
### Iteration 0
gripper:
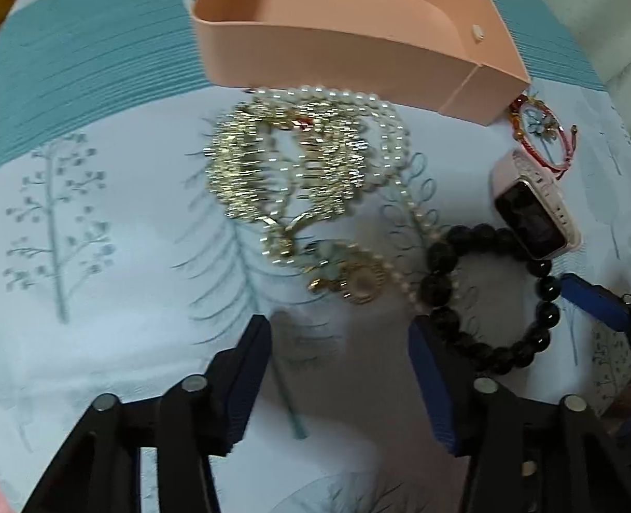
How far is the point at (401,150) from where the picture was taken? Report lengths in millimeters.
155
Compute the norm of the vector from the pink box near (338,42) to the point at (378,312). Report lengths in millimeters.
124
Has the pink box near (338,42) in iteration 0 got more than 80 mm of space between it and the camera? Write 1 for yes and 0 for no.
1

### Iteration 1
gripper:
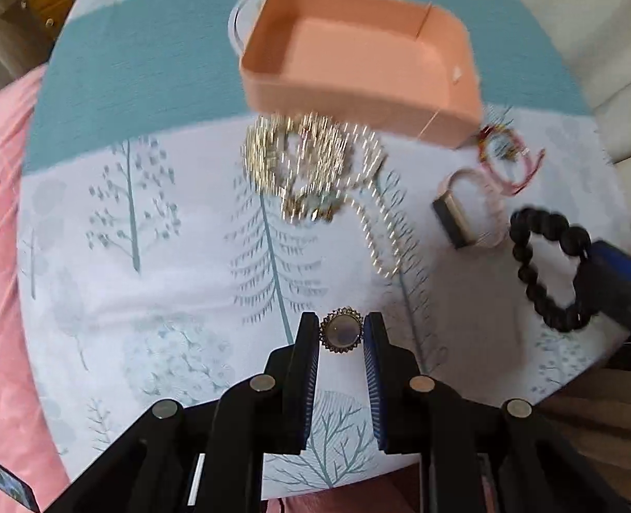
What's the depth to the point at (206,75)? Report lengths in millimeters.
230

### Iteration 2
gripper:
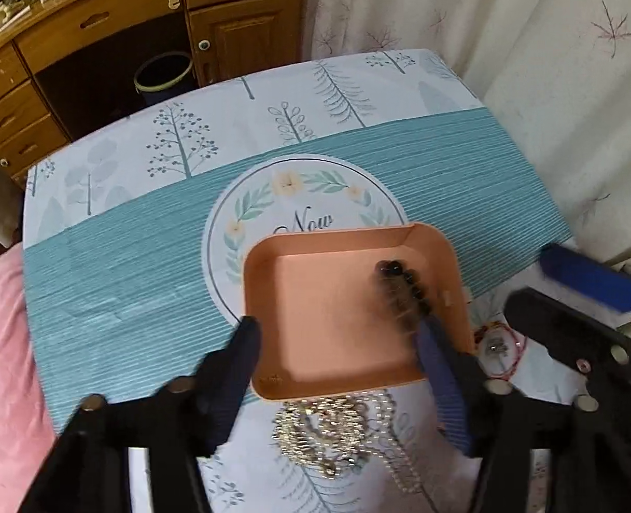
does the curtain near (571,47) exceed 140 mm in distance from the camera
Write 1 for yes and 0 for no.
1
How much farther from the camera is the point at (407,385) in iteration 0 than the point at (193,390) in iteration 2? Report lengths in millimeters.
57

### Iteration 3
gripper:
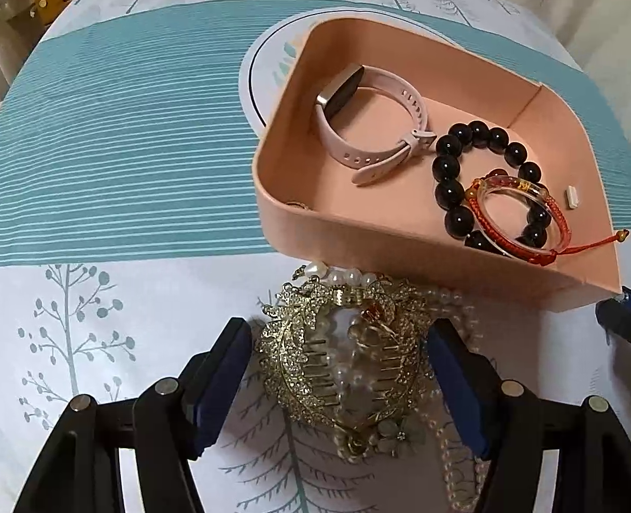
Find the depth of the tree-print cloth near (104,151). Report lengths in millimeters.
145
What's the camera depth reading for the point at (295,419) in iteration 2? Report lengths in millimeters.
243
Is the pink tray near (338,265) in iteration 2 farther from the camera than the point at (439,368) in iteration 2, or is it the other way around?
pink tray near (338,265) in iteration 2

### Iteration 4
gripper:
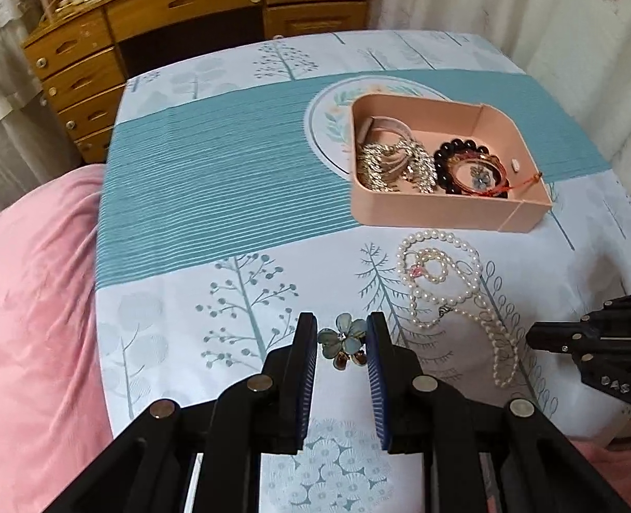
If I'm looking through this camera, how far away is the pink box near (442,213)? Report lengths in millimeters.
242
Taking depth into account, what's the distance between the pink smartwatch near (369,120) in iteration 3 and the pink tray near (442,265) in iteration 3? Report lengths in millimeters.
98
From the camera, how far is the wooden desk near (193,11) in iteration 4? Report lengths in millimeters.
694
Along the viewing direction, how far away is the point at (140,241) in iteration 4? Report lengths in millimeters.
259
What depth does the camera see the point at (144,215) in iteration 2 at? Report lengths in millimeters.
296
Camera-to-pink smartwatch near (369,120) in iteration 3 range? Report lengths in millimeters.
168
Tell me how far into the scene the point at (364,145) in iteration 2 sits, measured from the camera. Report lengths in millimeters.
345
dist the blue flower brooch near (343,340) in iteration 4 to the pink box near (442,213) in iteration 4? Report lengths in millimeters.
160
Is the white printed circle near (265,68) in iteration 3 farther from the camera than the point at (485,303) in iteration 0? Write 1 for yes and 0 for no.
1
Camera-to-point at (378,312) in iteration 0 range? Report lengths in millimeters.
141
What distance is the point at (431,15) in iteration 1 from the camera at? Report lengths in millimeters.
217
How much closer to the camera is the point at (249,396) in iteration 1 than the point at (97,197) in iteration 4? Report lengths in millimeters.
384
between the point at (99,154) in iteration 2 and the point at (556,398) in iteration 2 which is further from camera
point at (99,154) in iteration 2
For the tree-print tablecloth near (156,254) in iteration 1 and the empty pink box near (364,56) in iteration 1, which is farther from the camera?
empty pink box
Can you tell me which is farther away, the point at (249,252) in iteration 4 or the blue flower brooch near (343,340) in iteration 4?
point at (249,252) in iteration 4
